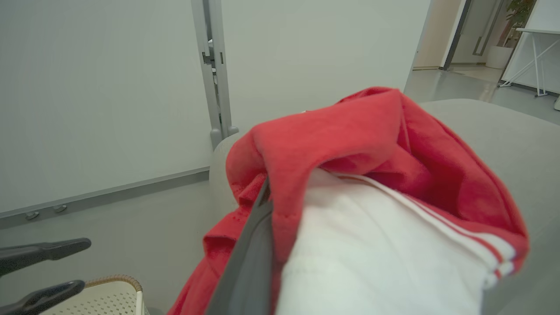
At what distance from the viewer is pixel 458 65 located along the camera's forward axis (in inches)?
132.05

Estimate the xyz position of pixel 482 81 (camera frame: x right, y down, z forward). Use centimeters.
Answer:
(280.2, -104.6, 282.0)

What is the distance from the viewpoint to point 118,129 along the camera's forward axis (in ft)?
2.187

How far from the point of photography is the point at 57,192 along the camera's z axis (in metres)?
0.674

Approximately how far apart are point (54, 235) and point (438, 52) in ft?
15.018

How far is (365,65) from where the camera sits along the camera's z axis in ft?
3.057

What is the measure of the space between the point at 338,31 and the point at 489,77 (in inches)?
147.70

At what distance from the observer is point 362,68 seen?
3.063 feet

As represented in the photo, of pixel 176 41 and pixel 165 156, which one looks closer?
pixel 176 41

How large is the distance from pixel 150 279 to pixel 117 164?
402mm

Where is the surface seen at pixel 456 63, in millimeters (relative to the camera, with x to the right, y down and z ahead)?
(2856, -1510, 3322)

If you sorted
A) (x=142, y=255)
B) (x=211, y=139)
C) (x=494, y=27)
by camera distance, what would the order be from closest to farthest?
(x=142, y=255)
(x=211, y=139)
(x=494, y=27)

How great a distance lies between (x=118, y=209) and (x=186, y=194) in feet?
0.761

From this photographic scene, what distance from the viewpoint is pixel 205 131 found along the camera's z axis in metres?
0.791

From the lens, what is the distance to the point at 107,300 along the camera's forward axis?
16.28 inches

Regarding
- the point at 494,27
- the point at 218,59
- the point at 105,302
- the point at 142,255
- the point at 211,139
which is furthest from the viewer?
the point at 494,27

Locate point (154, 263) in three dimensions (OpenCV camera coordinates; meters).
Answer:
(-0.350, 0.297, 0.586)

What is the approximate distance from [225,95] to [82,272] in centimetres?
66.8

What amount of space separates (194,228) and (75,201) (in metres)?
0.501

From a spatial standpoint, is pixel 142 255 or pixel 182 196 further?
pixel 182 196

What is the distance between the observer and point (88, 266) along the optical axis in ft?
1.869

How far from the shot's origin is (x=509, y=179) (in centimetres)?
36.5

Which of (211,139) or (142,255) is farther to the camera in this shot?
(211,139)
